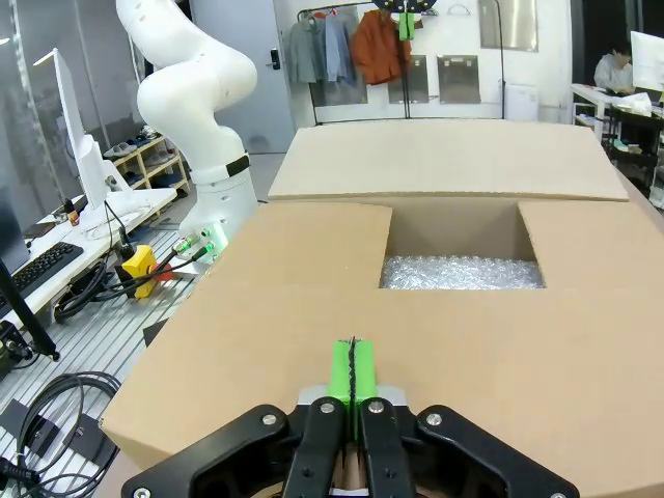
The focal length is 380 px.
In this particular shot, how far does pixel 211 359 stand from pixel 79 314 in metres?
0.690

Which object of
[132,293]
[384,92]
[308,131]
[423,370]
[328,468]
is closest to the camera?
[328,468]

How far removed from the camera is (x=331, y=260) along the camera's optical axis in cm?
25.5

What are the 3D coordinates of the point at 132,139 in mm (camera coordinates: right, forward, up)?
(-1791, 2906, 1062)

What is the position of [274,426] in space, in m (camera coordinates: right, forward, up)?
(-0.016, 0.095, -0.046)

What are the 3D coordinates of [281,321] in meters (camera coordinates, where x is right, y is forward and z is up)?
(-0.026, 0.185, -0.031)

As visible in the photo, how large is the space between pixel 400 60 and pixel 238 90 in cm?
341.3

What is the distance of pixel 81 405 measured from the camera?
1.329 feet

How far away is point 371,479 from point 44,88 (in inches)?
123.91

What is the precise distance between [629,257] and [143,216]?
957 mm

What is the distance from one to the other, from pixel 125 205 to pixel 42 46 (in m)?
2.332

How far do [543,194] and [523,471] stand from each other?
0.274 meters

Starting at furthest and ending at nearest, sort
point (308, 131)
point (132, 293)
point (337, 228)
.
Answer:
point (132, 293) → point (308, 131) → point (337, 228)

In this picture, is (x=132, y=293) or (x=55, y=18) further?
(x=55, y=18)

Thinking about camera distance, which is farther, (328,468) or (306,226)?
(306,226)

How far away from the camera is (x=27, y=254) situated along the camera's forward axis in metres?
0.779

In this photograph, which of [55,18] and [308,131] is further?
[55,18]

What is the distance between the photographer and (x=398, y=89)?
377.2 centimetres

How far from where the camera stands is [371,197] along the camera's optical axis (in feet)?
1.065

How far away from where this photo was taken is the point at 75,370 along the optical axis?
0.523 m

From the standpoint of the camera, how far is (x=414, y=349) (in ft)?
0.520

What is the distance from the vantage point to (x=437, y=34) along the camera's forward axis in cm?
333.0

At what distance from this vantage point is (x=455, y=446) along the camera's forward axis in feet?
0.280
